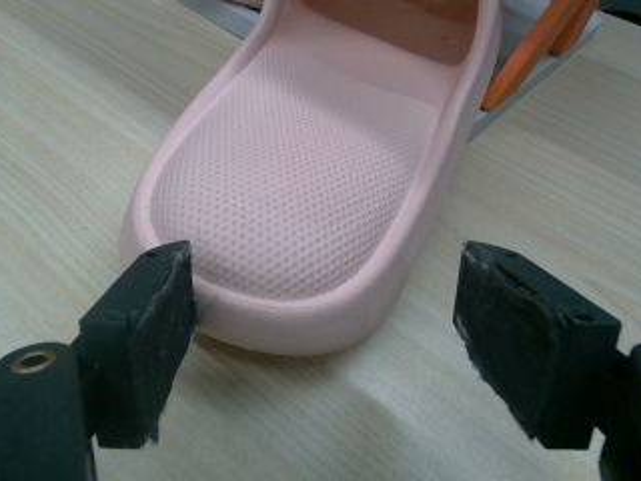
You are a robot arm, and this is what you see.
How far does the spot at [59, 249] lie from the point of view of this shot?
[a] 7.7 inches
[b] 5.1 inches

b

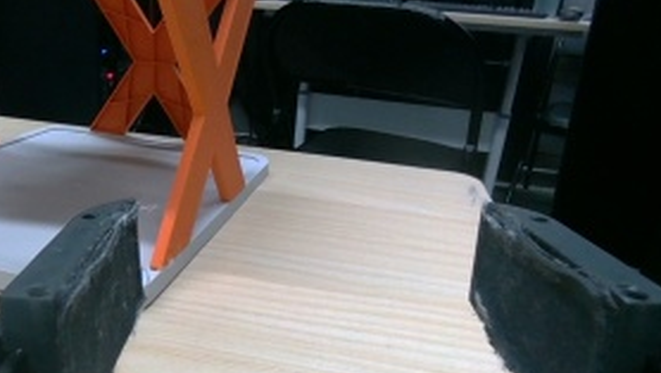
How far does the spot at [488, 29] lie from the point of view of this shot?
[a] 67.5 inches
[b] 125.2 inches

a

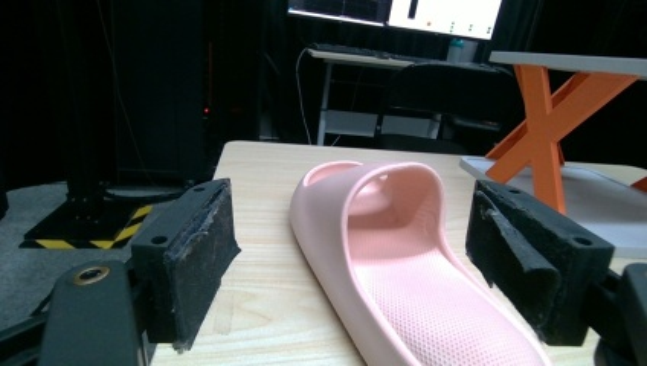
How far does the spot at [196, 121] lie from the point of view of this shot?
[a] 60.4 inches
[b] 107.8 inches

a

